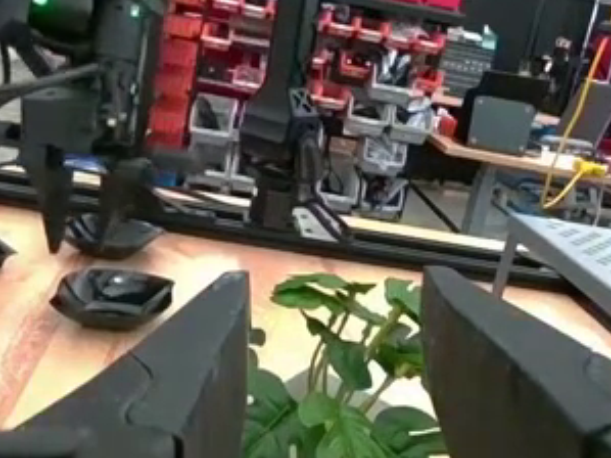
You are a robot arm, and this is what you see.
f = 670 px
Give me a length estimate for the plates.
A. 86 millimeters B. 55 millimeters

A

Report the depth value at the plates.
A. 516 millimeters B. 320 millimeters

A

